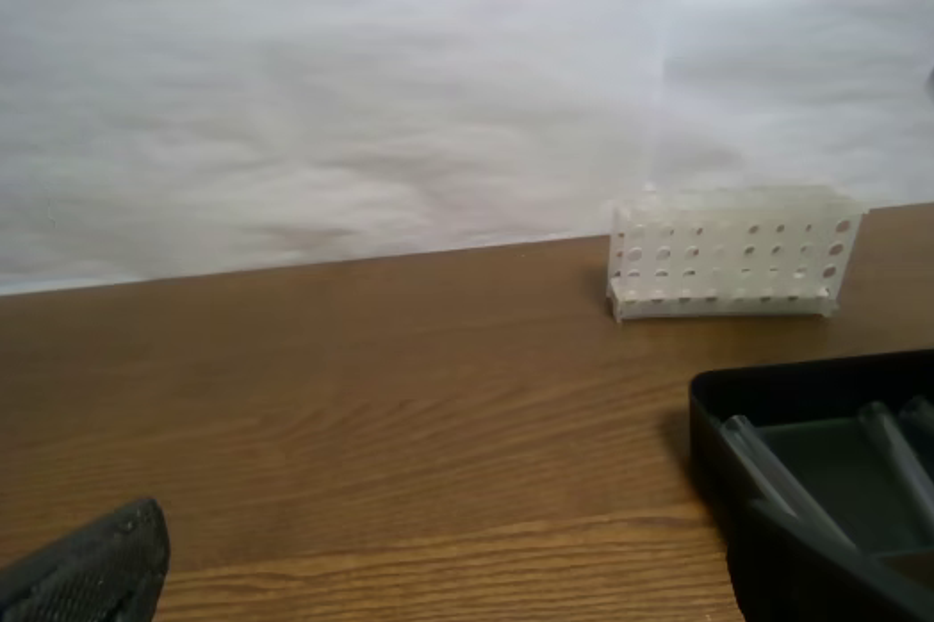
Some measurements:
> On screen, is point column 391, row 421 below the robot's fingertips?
No
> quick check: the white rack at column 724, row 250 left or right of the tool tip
Right
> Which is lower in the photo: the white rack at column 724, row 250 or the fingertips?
The fingertips
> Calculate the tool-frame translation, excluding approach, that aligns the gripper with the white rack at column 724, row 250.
20.2 cm to the right, then 8.1 cm down
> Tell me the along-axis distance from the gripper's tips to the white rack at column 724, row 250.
38.3 cm
